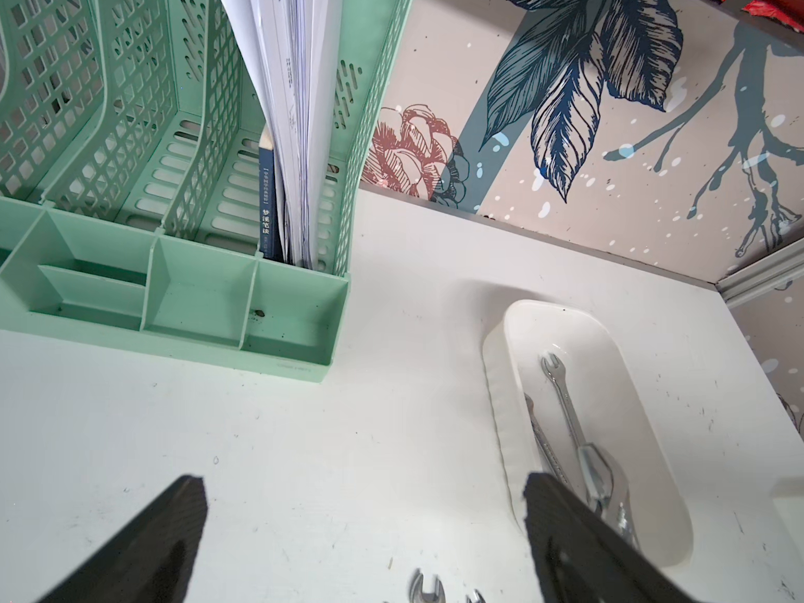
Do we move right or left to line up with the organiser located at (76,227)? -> Left, that's it.
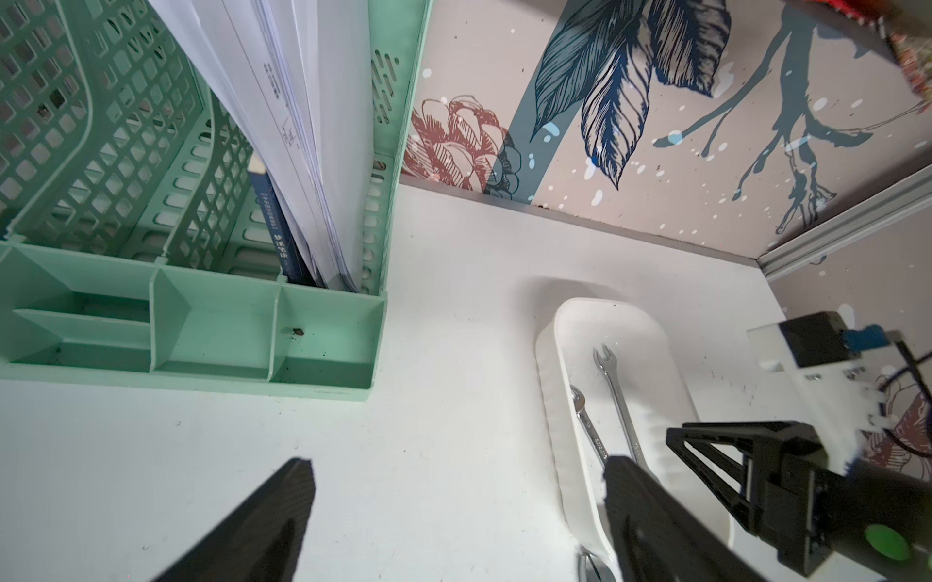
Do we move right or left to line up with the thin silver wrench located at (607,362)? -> Right, that's it.
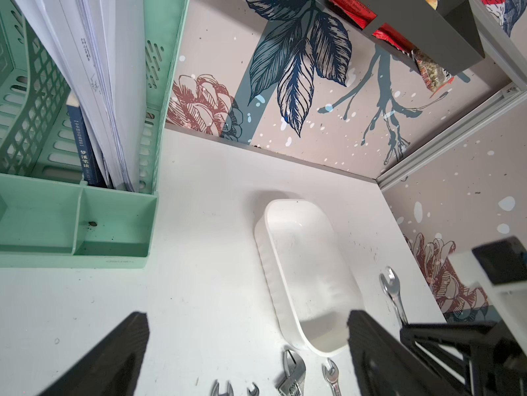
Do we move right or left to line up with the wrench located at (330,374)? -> Right, that's it.
